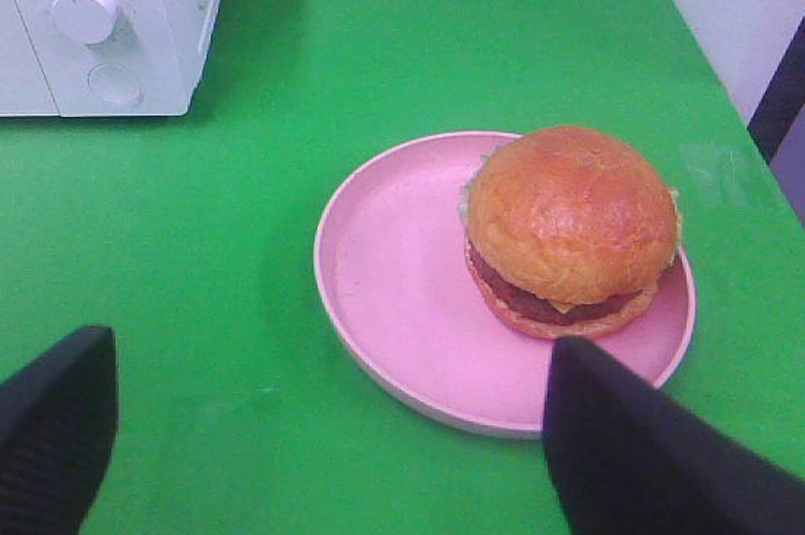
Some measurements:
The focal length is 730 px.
Query: If the image were mistakenly rotated a full 360 degrees, which side of centre would the burger land on, right or left?
[A] left
[B] right
Result: B
Query: With col = int(2 * x / width), which index would the burger get, column 1 or column 0?
[A] column 1
[B] column 0
Result: A
